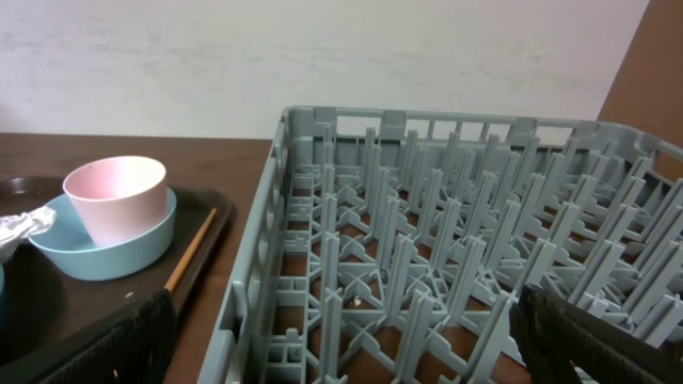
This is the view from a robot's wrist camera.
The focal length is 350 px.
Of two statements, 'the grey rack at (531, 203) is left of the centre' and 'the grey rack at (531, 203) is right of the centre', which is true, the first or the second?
The second

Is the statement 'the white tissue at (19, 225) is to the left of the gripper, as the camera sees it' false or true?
True

